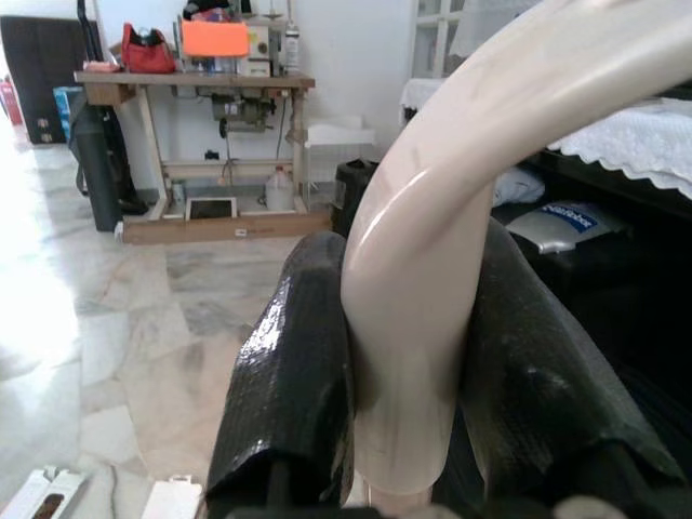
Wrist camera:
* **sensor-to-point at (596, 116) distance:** 6.4cm
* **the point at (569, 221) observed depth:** 101.8cm
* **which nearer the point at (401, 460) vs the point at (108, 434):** The point at (401, 460)
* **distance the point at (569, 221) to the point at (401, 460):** 107.0cm
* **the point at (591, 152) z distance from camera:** 94.4cm
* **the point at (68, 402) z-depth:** 109.4cm
